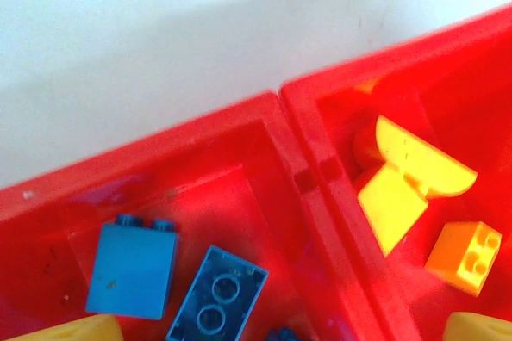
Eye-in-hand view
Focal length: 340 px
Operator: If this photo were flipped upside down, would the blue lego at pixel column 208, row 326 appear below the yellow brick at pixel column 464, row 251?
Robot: no
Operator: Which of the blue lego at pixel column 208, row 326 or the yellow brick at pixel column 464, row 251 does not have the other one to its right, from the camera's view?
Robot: the yellow brick
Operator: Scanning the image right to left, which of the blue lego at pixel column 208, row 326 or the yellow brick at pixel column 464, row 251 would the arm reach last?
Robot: the blue lego
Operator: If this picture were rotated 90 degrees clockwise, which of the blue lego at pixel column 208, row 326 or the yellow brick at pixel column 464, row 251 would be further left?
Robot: the blue lego
